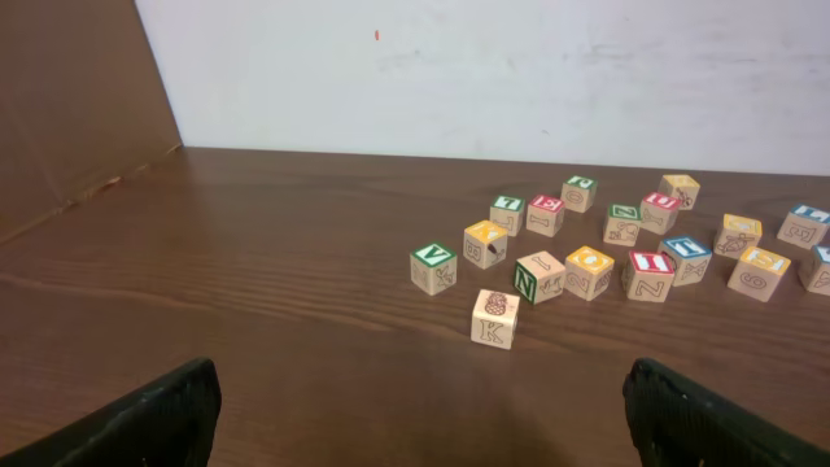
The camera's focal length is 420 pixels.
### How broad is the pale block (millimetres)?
About 30 mm

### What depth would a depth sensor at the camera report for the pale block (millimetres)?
About 300 mm

